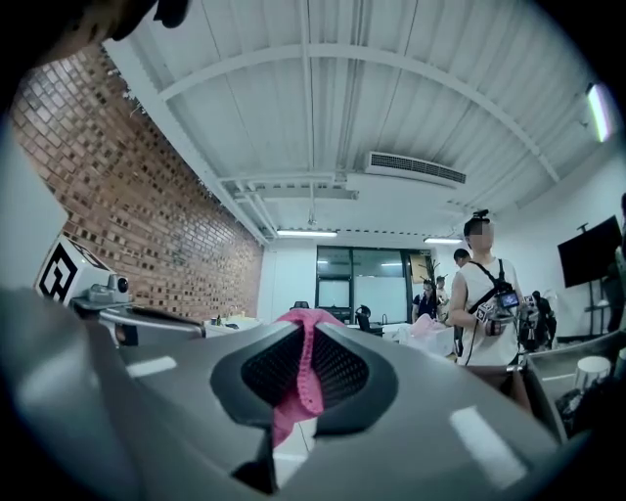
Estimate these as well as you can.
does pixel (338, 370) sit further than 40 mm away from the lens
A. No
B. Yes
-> B
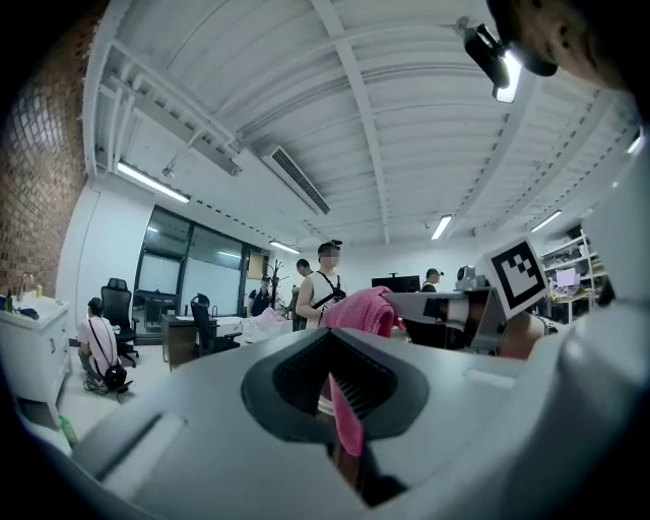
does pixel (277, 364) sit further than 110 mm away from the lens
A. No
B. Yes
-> A
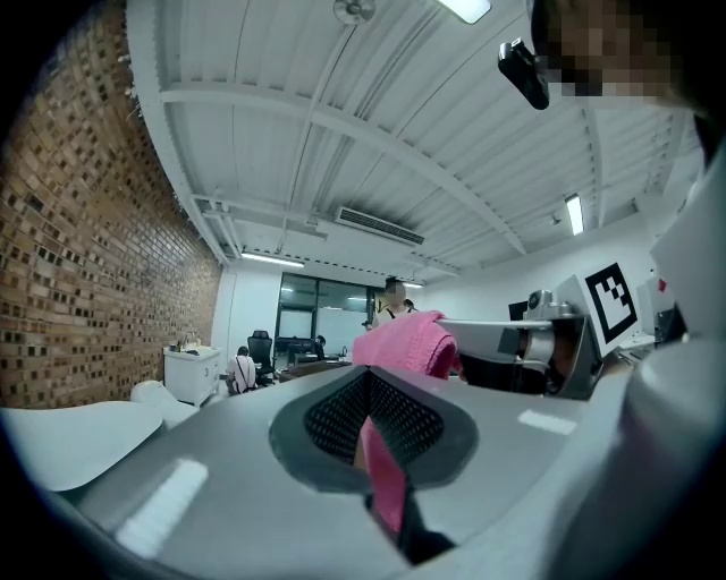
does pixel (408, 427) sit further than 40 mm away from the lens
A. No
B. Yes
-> B
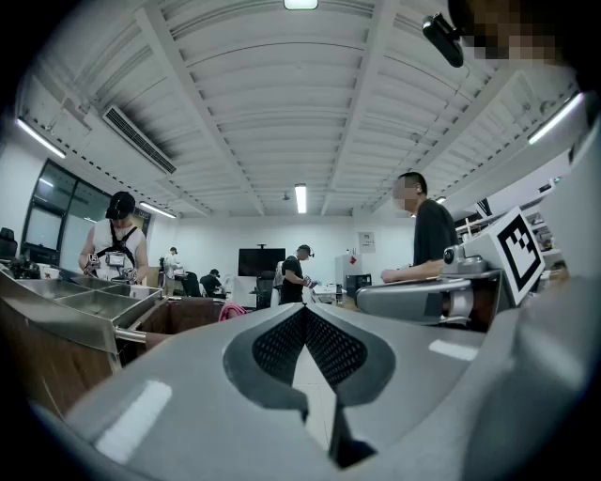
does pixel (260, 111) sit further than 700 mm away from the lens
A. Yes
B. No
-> A
